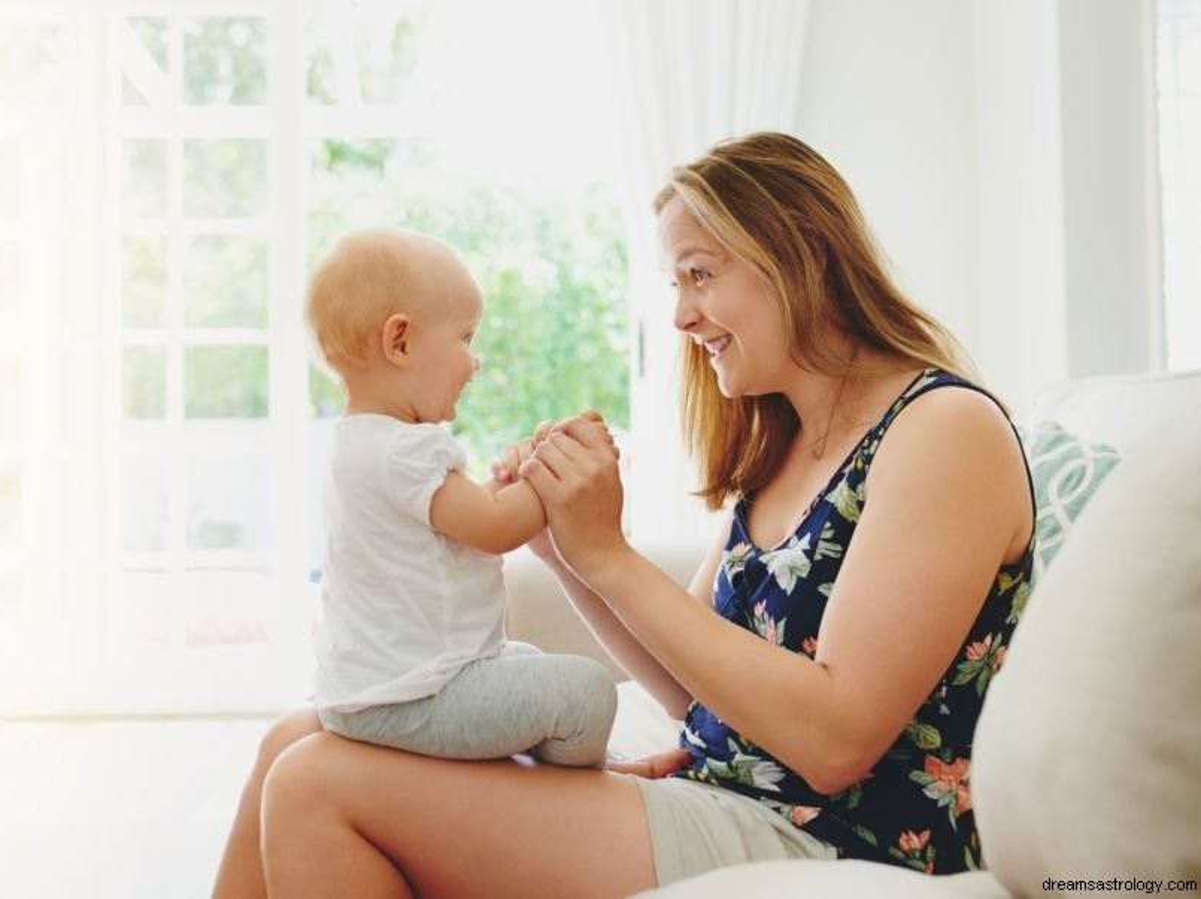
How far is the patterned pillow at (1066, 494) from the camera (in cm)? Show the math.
Edges: (1120, 453), (1035, 577)
Actual size ≈ 18.9 cm
Size in the image = √((1120 - 1035)² + (577 - 453)²) = 150 px
Focal length ≈ 1230 px
Distance = focal length × actual size / size in the image = 1230 × 18.9 / 150 = 155.0 cm
